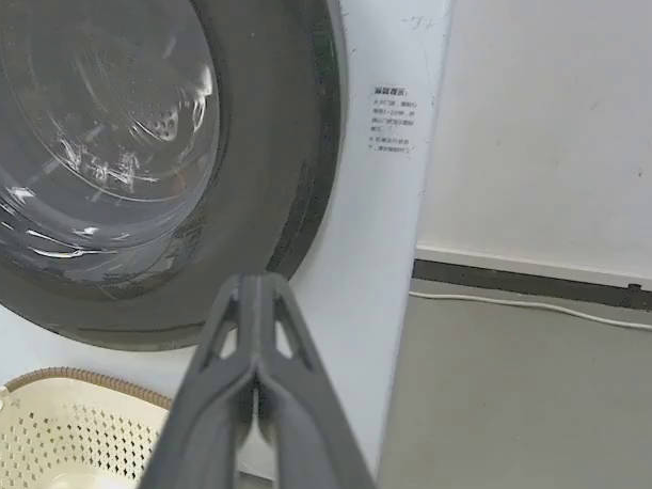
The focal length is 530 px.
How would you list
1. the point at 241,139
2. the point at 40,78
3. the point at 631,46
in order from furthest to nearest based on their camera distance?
the point at 631,46 → the point at 40,78 → the point at 241,139

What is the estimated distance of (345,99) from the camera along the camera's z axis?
1.165 ft

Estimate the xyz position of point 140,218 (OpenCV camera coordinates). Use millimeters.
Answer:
(-186, -27, 503)

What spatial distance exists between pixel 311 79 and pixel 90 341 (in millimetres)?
354

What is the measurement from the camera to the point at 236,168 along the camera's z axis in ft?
1.305

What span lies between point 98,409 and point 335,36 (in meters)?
0.503

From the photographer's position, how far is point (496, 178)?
3.136ft

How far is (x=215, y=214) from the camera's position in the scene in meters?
0.422

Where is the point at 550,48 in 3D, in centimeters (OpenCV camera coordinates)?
(33.6, -29.7, 85.5)

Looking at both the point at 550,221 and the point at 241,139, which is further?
the point at 550,221

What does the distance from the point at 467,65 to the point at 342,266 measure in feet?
1.876

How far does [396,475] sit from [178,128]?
512 millimetres

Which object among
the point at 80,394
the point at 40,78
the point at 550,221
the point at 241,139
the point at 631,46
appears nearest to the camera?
the point at 241,139

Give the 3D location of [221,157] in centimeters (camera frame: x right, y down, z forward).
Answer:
(-8.2, -6.8, 40.1)

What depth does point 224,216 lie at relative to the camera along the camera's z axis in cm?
41.8

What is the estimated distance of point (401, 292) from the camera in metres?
0.453

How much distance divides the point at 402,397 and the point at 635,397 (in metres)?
0.342

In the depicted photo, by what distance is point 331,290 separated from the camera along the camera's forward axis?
1.526 ft

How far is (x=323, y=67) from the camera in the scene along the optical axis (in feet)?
1.081

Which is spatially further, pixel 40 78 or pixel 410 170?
pixel 40 78

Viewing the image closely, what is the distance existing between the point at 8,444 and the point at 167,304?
301 millimetres

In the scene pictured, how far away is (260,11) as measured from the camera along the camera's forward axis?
1.096 feet

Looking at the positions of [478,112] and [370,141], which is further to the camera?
[478,112]
